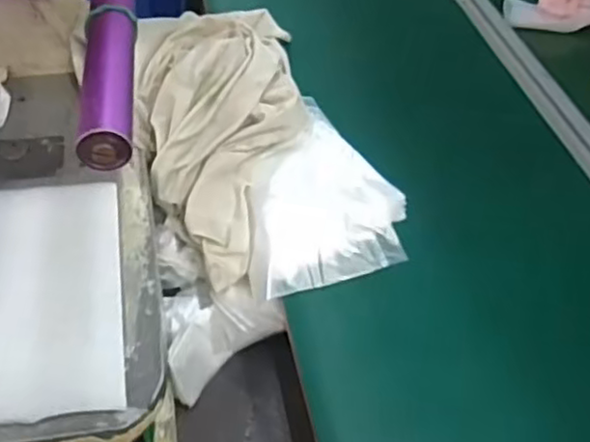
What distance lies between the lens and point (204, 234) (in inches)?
22.19

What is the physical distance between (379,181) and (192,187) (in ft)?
0.529

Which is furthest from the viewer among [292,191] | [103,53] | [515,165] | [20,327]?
[515,165]

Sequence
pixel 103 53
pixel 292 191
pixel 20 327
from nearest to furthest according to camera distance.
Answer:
pixel 103 53 → pixel 20 327 → pixel 292 191

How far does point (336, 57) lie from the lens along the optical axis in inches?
33.31

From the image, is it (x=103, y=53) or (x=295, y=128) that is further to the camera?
(x=295, y=128)

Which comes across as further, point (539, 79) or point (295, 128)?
point (539, 79)

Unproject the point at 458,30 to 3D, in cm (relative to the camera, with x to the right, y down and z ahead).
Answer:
(18.3, -21.7, 78.7)

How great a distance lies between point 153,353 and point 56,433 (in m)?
0.074

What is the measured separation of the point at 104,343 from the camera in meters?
0.449

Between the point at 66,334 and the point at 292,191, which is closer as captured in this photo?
the point at 66,334

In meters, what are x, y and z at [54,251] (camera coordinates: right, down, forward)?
(-0.169, 0.021, 0.482)

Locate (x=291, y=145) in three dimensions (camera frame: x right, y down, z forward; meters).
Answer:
(-0.005, -0.069, 0.624)

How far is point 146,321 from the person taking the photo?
0.475 m

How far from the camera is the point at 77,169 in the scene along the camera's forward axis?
1.805ft

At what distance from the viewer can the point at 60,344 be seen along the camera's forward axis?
0.444 m

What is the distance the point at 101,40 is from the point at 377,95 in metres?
0.461

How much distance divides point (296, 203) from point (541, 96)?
30.5 cm

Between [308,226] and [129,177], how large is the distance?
0.496 feet

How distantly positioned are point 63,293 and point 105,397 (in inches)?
3.02

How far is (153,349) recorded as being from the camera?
461 millimetres

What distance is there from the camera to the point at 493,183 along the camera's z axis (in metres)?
0.695

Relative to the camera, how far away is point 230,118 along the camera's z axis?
0.592 meters
